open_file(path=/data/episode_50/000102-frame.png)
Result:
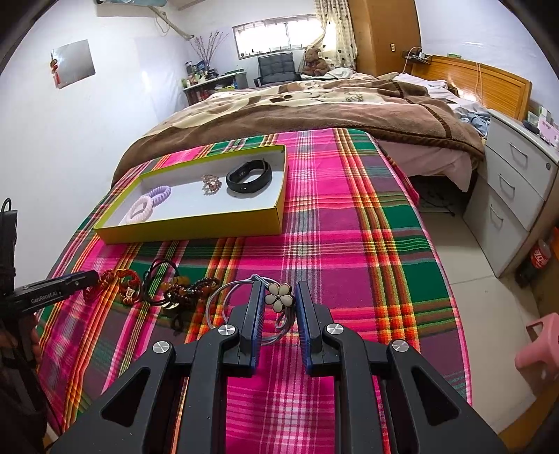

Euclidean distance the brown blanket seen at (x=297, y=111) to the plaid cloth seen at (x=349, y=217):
71.0cm
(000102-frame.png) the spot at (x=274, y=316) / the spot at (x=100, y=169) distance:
178.6cm
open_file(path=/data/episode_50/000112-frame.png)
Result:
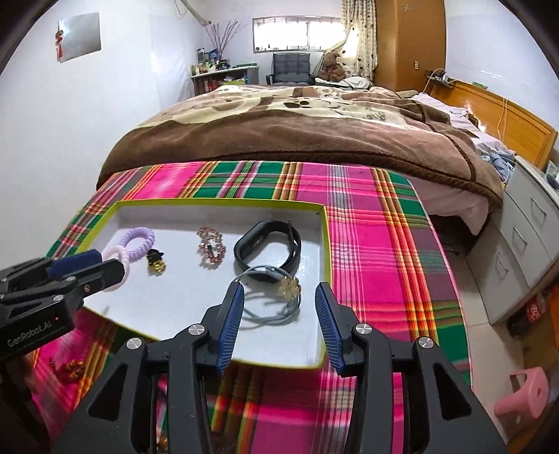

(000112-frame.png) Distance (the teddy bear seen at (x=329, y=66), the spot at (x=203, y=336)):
277.9cm
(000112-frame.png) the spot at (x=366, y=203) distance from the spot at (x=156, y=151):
69.3cm
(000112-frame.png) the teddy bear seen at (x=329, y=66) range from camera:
189.1cm
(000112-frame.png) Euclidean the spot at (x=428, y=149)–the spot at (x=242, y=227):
68.4cm
